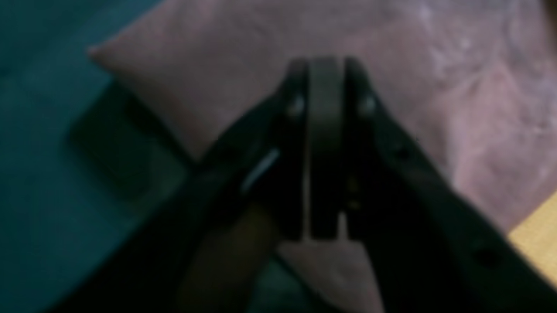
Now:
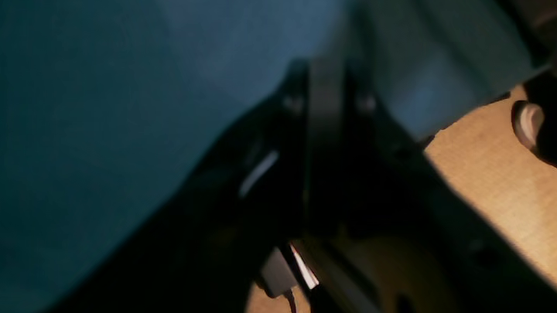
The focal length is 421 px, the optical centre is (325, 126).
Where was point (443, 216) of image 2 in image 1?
on the gripper
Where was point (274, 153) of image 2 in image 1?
on the gripper
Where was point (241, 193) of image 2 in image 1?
on the gripper
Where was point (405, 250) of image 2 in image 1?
on the gripper
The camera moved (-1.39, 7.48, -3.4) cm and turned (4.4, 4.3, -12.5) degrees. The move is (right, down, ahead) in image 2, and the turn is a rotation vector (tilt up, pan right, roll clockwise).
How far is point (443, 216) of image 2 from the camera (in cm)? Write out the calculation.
Same point in image 1: it moves with the camera, so can't triangulate
Depth ≈ 6.9 cm
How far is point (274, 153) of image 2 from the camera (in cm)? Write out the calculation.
Same point in image 1: it moves with the camera, so can't triangulate
Depth ≈ 8.8 cm
